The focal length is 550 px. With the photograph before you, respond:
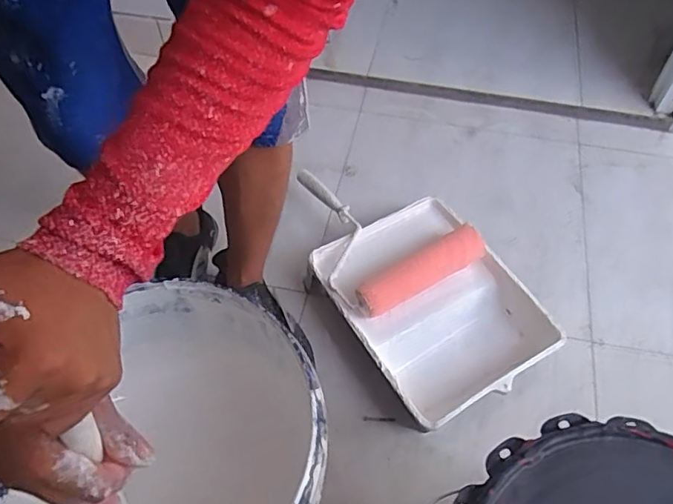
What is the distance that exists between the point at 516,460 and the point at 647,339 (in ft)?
2.02

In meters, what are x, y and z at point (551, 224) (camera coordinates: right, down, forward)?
(0.425, -0.053, 1.060)

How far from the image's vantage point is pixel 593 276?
3.293ft

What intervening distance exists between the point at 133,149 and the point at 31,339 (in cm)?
11.7

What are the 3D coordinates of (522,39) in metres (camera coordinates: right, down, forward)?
(0.488, -0.558, 1.416)

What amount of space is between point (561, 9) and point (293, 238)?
3.420ft

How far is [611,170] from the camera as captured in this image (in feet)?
3.78

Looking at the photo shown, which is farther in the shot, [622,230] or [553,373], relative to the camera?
[622,230]

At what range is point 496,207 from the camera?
42.37 inches

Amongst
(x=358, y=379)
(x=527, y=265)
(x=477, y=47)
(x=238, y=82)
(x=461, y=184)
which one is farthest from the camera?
(x=477, y=47)

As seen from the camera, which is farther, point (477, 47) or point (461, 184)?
point (477, 47)

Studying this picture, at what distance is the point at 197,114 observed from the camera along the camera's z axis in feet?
1.08

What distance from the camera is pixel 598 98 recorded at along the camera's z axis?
1232 mm

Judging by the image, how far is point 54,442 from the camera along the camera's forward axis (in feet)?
1.21

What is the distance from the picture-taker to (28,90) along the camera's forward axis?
574 millimetres

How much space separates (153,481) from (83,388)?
36.0cm

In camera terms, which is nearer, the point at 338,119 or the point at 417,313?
the point at 417,313

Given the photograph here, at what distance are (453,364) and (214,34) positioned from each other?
69.9 centimetres

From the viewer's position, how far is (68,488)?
0.37m

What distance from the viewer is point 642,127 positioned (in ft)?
4.05

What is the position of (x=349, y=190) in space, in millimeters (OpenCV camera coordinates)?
(28, -125, 1123)

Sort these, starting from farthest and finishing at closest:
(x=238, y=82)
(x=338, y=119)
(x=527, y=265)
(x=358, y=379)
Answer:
(x=338, y=119), (x=527, y=265), (x=358, y=379), (x=238, y=82)

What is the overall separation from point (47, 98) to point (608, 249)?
956 millimetres
